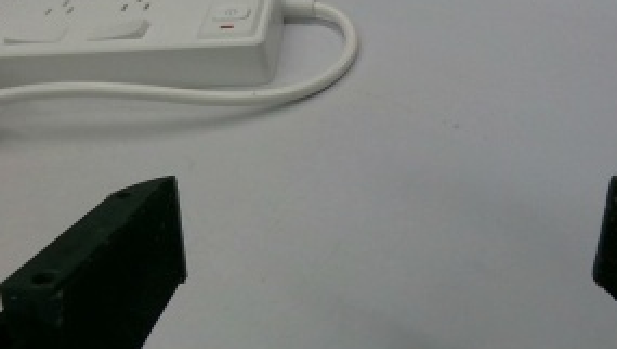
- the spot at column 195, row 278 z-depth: 16.8 cm
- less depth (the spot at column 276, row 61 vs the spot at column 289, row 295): The spot at column 289, row 295
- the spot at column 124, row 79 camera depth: 24.6 cm
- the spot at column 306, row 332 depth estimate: 15.0 cm
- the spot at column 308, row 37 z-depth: 26.8 cm
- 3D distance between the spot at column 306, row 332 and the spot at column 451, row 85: 14.0 cm
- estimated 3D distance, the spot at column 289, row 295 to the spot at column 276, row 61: 13.5 cm
